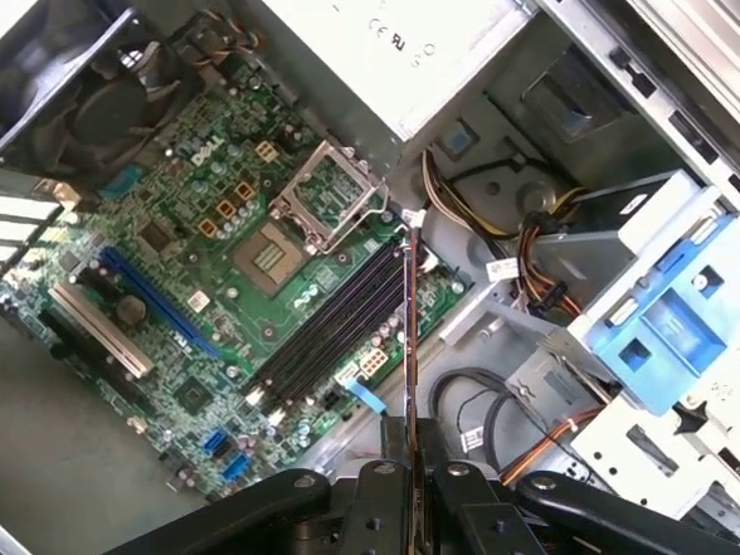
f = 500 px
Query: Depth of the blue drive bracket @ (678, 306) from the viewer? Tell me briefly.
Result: 210 millimetres from the camera.
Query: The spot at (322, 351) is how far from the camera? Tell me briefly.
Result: Estimated at 353 millimetres.
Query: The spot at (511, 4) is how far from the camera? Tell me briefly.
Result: The spot at (511, 4) sits about 210 millimetres away.
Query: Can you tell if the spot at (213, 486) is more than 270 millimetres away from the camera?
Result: yes
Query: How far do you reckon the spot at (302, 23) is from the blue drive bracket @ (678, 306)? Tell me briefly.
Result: That's roughly 200 millimetres.
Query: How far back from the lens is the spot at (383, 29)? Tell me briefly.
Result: That's 209 millimetres.
